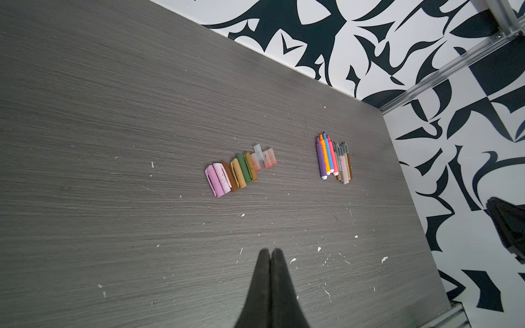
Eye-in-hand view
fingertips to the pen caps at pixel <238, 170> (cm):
28.3
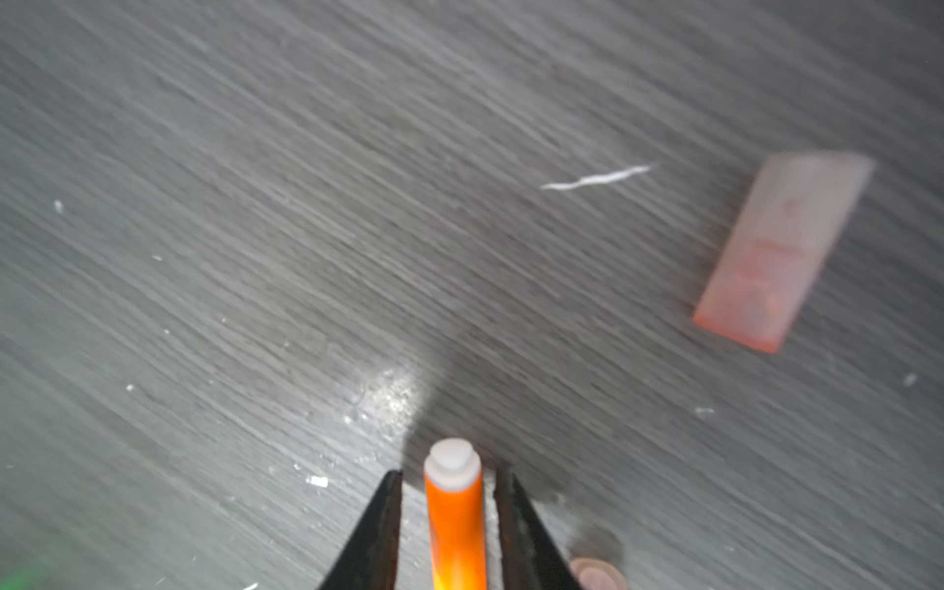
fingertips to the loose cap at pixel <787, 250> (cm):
9.3
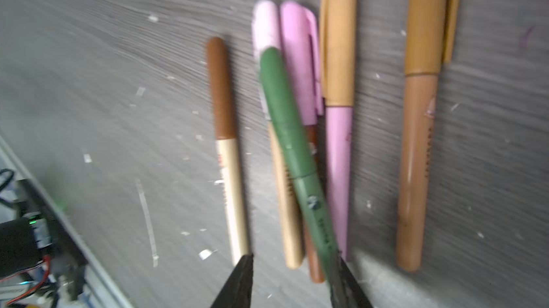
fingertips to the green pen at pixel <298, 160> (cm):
4.2
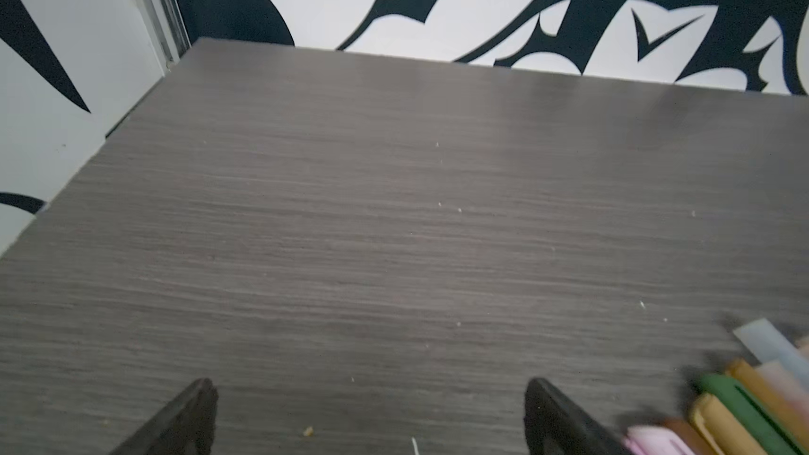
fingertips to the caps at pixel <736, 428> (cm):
17.9
